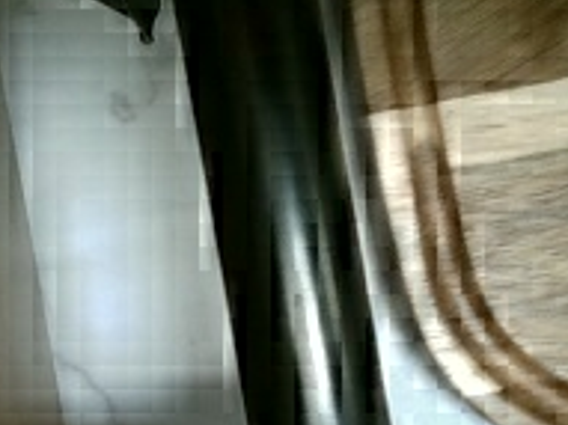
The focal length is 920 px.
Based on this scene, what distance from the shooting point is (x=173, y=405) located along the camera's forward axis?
0.698 feet

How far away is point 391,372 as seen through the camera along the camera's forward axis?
217 mm

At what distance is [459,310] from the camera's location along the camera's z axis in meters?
0.203

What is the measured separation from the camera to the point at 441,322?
203mm

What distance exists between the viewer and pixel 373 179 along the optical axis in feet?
0.667

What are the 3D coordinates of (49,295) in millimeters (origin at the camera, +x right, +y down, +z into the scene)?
(-54, 19, 209)

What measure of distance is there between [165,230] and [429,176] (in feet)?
0.199

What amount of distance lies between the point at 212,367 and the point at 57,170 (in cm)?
5.8

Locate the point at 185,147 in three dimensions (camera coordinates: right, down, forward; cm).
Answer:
(-2.3, -1.5, 21.0)

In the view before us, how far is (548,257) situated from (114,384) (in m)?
0.101

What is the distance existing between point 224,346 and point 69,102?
6.7cm

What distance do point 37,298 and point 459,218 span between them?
9.5 centimetres

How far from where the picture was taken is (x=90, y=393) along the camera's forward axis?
0.691ft

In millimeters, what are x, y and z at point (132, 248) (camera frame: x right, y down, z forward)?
(-35, 8, 210)

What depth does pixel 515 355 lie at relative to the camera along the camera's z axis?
20.4 cm

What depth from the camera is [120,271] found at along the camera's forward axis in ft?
0.690

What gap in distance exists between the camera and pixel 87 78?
0.208 metres

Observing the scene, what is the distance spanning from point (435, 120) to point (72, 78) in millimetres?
82
